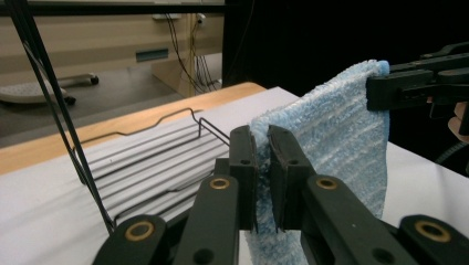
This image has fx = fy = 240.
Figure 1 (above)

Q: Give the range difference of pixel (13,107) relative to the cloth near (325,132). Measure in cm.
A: 135.0 cm
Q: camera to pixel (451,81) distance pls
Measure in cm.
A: 15.2 cm
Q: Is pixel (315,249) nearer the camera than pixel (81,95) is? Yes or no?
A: yes
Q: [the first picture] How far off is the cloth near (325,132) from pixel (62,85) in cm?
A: 217.8 cm
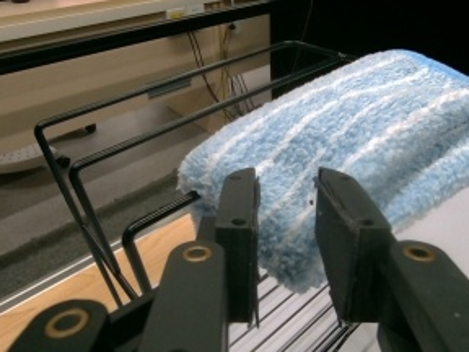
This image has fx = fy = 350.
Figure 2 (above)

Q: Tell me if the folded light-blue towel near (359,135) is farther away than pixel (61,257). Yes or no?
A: no
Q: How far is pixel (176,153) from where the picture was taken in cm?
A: 178.3 cm
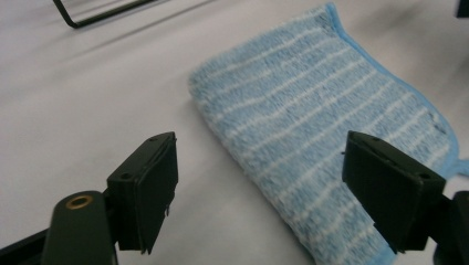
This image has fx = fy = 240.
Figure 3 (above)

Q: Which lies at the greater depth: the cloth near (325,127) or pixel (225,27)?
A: pixel (225,27)
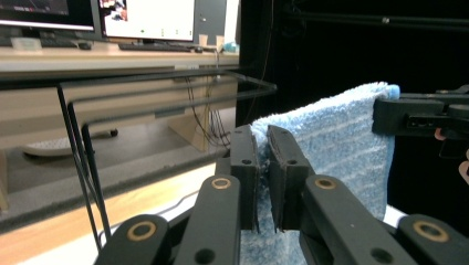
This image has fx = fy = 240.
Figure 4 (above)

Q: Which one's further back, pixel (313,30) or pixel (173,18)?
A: pixel (173,18)
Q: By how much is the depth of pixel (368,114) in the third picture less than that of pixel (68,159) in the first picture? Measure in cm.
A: 18.5 cm
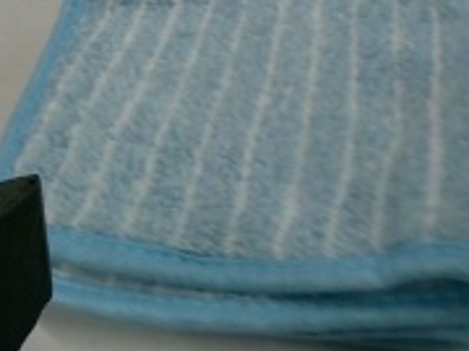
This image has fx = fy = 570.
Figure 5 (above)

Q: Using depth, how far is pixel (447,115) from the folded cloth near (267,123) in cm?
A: 5.1 cm
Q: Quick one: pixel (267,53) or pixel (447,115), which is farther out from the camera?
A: pixel (267,53)
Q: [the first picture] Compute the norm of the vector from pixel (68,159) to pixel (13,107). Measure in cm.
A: 161.8 cm
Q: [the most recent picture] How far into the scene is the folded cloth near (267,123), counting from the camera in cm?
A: 17.0 cm
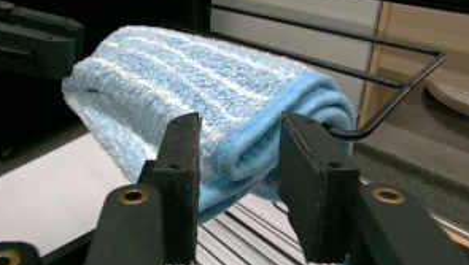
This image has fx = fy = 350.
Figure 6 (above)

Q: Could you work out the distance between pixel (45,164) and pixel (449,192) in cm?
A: 132.9 cm
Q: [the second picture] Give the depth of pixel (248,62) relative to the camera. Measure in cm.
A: 168.5 cm
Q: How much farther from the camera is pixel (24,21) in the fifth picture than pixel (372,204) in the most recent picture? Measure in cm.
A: 18.9 cm
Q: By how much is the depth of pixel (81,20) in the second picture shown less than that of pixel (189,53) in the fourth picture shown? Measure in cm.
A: 40.7 cm
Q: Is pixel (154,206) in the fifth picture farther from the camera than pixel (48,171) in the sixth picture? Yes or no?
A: no
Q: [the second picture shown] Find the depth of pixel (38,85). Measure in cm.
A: 121.6 cm
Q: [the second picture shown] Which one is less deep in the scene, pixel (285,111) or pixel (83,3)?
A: pixel (285,111)
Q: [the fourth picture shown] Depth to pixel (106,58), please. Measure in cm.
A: 120.9 cm
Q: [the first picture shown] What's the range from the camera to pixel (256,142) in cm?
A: 10.3 cm
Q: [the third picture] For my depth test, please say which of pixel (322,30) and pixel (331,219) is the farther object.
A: pixel (322,30)
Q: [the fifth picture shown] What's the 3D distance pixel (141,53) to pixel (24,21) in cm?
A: 8.7 cm
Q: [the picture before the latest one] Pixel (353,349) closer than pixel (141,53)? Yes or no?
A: yes
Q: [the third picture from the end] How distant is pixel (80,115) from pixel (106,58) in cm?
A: 33.6 cm
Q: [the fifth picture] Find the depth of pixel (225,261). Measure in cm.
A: 14.6 cm
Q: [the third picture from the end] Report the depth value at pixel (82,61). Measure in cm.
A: 113.0 cm
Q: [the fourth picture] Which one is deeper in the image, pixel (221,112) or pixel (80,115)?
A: pixel (221,112)
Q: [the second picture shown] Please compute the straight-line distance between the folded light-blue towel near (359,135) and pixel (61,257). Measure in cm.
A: 137.1 cm
